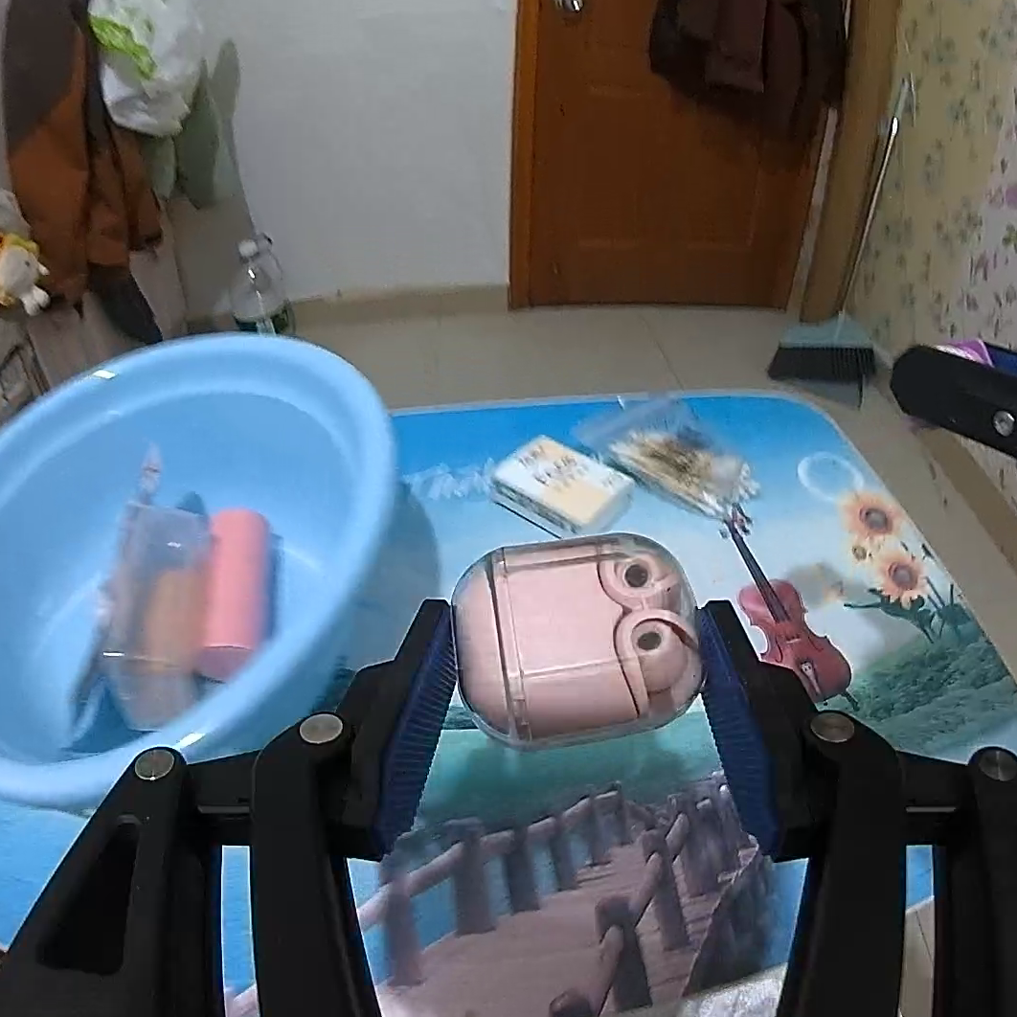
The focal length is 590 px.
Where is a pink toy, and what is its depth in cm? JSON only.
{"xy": [576, 636], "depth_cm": 10.1}
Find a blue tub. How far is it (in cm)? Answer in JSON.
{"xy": [267, 424], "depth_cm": 27.9}
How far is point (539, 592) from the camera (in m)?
0.105
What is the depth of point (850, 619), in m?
0.279
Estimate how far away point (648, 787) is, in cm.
21.0
